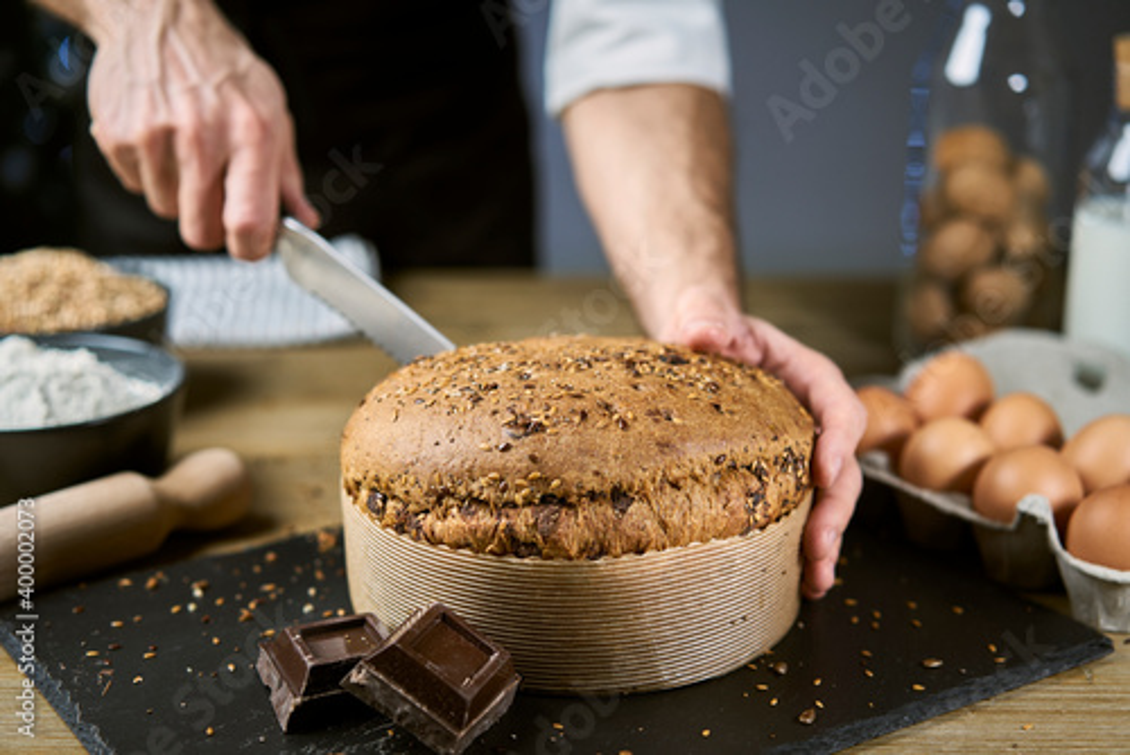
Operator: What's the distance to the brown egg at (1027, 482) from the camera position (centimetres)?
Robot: 70.4 cm
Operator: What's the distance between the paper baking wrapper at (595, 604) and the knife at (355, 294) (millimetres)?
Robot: 197 mm
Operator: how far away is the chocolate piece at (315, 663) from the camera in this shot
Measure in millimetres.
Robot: 606 mm
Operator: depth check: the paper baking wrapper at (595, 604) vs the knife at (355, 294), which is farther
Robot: The knife
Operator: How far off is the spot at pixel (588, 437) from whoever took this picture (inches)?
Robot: 24.2 in
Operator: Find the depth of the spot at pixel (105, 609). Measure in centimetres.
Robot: 69.5 cm
